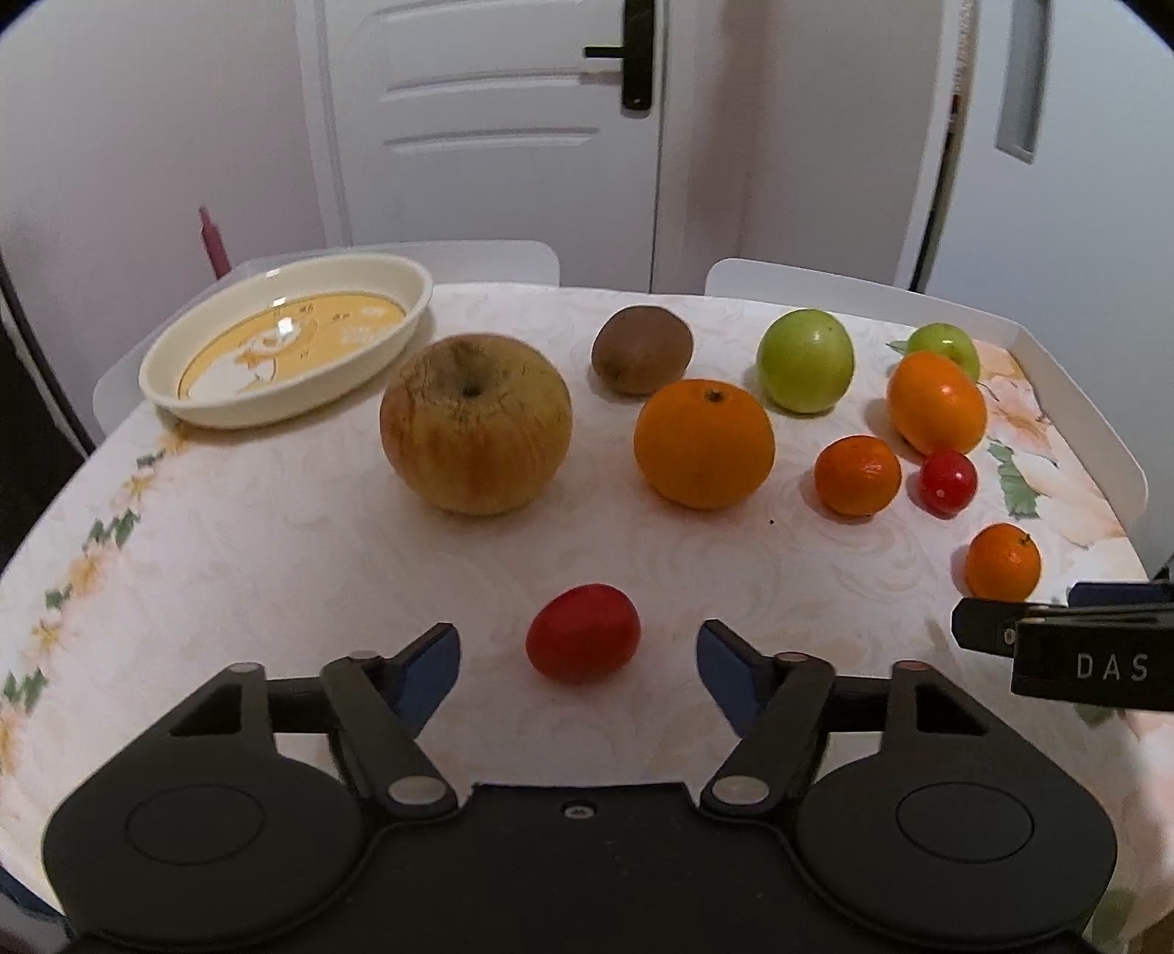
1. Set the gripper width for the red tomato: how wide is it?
3.6 centimetres.
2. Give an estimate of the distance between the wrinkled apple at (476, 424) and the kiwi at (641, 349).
11.7 centimetres.
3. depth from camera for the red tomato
15.6 centimetres.
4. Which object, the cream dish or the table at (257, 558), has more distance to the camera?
The cream dish.
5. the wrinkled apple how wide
7.1 centimetres.
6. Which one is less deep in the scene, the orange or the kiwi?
The orange.
